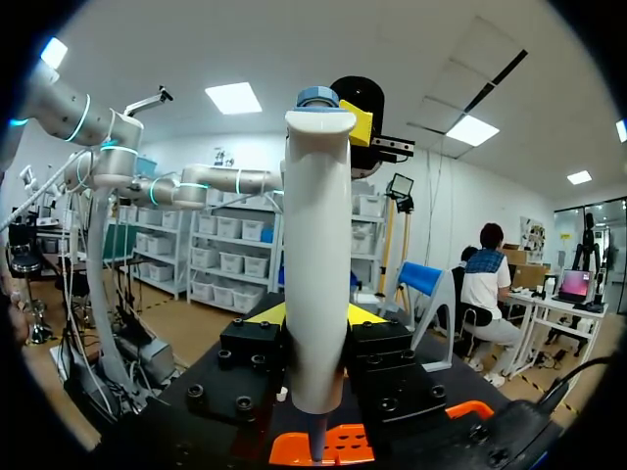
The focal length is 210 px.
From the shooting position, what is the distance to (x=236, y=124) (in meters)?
2.711

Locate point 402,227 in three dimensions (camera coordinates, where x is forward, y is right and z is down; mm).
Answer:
(2687, 1158, -29)

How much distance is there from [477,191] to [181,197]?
3889 mm

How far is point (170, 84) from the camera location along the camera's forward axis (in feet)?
5.051

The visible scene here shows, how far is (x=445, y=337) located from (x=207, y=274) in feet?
10.761

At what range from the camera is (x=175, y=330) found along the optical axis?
1.512 m

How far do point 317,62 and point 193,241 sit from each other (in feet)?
8.544

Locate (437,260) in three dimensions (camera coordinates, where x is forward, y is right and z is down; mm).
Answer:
(2675, 1767, 461)

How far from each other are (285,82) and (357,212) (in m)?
1.685

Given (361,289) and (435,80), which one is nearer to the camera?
(435,80)

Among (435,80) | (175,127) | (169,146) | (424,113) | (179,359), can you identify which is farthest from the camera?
(169,146)

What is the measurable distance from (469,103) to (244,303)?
3409 millimetres

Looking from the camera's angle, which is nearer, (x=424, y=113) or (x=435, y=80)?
(x=435, y=80)

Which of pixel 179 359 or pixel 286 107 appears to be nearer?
pixel 179 359

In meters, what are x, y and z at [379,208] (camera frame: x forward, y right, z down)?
(2.240, 0.690, -0.243)

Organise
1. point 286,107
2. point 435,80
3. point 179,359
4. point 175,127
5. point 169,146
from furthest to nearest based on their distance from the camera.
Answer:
point 169,146
point 175,127
point 286,107
point 435,80
point 179,359

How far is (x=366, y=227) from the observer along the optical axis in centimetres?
213.4

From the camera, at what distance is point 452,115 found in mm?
1775

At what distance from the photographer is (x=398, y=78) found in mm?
1489

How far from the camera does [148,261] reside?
8.037 feet

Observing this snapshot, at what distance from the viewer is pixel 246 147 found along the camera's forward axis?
2905 millimetres

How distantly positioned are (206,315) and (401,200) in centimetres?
272.6

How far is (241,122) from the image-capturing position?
104.72 inches
